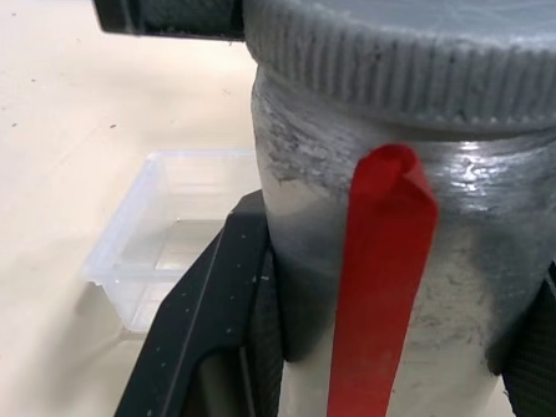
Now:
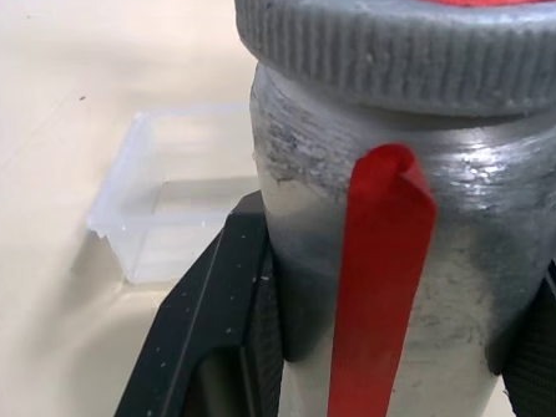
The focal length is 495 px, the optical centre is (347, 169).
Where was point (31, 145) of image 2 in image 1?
[59, 173]
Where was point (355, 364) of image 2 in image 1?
on the gripper
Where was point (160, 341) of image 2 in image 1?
on the gripper
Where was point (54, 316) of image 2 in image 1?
[51, 360]
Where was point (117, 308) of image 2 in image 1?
[113, 356]
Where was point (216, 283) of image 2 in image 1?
on the gripper
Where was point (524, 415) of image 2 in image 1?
on the gripper
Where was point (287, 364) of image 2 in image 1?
on the gripper
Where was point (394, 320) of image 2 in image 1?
on the gripper
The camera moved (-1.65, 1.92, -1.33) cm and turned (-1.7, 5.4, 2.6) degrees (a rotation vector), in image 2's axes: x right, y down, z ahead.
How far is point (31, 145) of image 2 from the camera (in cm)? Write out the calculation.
In image 1: (59, 173)
Lens distortion: small
Without the rotation = (59, 173) rotated by (1.7, -5.4, -2.6) degrees = (-7, 173)
Parallax in x = -7 − 31 = -38 px
Pixels from centre = -7 − 347 = -354 px
Depth = (focal length × move right − pixels from centre × move ahead) ÷ parallax = (495 × (-1.65) − (-354) × (-1.33)) ÷ (-38) = (-816.75 − 470.82) ÷ (-38) = -1287.57 ÷ (-38) = 33.9 cm
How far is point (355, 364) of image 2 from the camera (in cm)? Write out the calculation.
In image 1: it moves with the camera, so can't triangulate
Depth ≈ 6.6 cm
